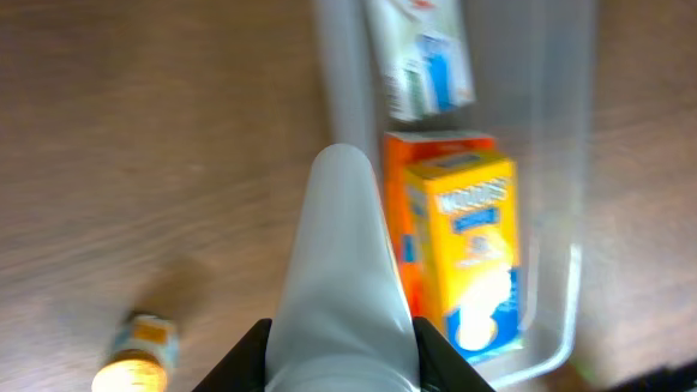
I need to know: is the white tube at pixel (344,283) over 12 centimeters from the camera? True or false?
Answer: False.
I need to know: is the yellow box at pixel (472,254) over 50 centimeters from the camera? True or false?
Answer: False.
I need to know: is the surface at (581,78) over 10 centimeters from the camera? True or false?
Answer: True.
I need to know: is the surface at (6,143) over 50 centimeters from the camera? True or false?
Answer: False.
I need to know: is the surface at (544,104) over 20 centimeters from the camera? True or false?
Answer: True.
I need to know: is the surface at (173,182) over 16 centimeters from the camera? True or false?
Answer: True.
